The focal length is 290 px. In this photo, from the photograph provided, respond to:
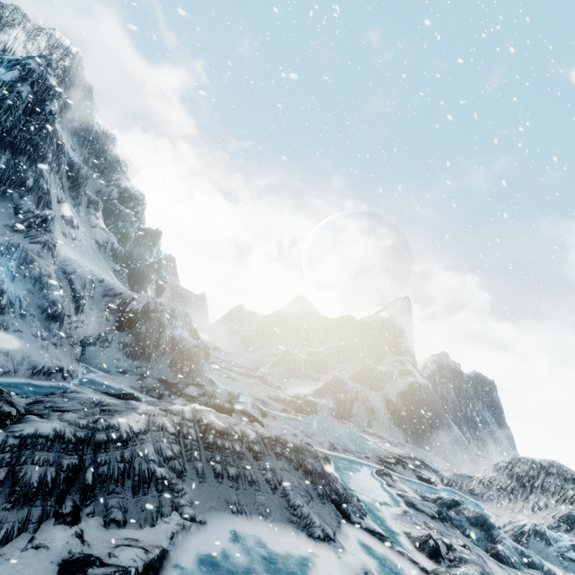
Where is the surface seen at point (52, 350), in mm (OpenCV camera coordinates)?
(-11294, 3045, 13820)

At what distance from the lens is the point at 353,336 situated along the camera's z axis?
71562 millimetres

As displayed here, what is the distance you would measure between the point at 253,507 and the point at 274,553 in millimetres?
1350

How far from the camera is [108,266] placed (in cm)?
2869

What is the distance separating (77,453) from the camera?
6.06 metres

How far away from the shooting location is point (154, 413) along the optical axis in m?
9.05

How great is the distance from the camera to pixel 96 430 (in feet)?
21.9

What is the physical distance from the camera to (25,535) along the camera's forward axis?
4598 millimetres

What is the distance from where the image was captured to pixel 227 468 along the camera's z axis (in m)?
8.90

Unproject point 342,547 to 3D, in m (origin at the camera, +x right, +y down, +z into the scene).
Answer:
(1.57, 7.37, 8.15)

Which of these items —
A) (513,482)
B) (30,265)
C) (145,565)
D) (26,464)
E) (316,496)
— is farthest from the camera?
(513,482)

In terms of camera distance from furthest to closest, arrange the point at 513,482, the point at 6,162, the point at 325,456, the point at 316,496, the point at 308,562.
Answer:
the point at 513,482 → the point at 6,162 → the point at 325,456 → the point at 316,496 → the point at 308,562

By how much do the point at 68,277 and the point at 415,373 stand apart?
57194mm

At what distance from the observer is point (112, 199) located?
119 ft

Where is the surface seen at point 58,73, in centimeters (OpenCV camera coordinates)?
(-2505, -2348, 3150)

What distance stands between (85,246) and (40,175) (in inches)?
252

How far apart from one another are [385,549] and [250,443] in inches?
214

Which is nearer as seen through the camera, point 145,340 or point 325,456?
point 325,456

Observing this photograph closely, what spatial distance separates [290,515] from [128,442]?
5.18m

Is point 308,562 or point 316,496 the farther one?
point 316,496

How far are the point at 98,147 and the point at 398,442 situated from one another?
55.4 metres

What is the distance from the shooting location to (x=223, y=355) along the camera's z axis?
74188mm
